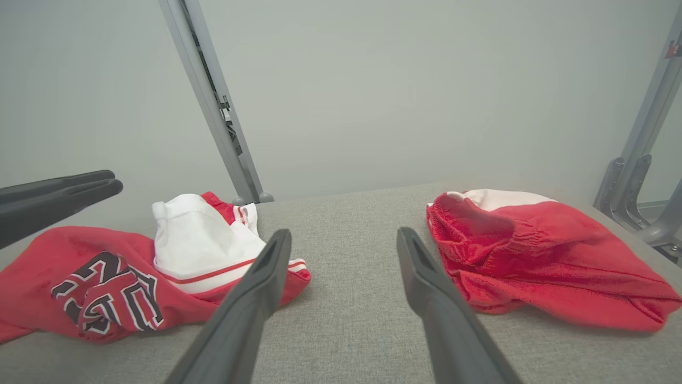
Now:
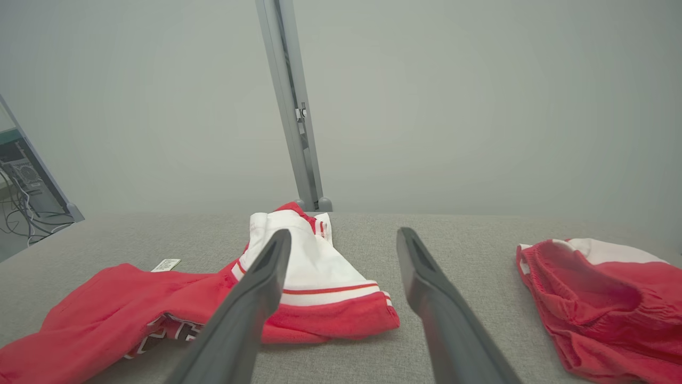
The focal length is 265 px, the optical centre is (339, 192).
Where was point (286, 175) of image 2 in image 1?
[221, 175]
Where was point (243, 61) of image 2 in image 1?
[154, 59]
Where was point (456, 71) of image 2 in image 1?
[371, 54]
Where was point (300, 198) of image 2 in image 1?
[239, 197]
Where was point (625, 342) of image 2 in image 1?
[514, 273]
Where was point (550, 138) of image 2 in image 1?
[464, 110]
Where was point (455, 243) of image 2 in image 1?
[376, 213]
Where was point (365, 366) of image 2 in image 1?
[277, 338]
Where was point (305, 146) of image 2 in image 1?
[237, 147]
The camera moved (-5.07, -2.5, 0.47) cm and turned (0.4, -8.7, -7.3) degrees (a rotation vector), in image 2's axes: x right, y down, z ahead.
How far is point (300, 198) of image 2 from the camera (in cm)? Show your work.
In image 1: (239, 197)
Lens distortion: small
Corrected for the turn = (239, 197) rotated by (-0.4, 8.7, 7.3) degrees = (283, 189)
Disparity in x = 283 - 300 = -17 px
Pixels from centre = 283 - 339 = -56 px
Depth = (focal length × move right - pixels from centre × move ahead) / disparity = (265 × (-5.07) - (-56) × 0.47) / (-17) = (-1343.55 - (-26.32)) / (-17) = -1317.23 / (-17) = 77.5 cm
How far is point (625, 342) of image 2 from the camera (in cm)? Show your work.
In image 1: (514, 273)
Lens distortion: too large to triangulate
Depth by eye ≈ 18.1 cm
